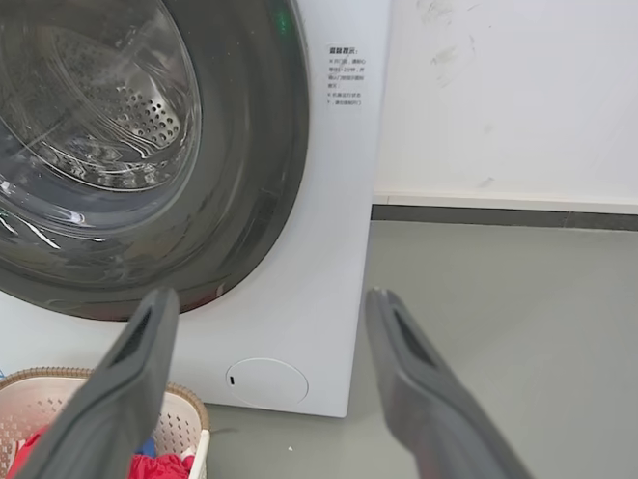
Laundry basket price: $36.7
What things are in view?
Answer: A front-loading washing machine, a basket with red fabric in it, a white wall, a grey floor and two gripper fingers.
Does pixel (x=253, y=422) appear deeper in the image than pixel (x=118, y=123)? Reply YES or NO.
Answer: YES
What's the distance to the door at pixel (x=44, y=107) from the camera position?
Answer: 48.4 centimeters
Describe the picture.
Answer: A gripper with two grey fingers faces a white front-loading washing machine with its round door shut, with a basket of red fabric on the grey floor at the lower left.
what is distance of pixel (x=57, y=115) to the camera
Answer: 48.9 centimeters
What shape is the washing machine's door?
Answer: Round
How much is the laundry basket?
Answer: $36.7
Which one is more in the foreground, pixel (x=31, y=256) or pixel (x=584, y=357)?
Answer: pixel (x=31, y=256)
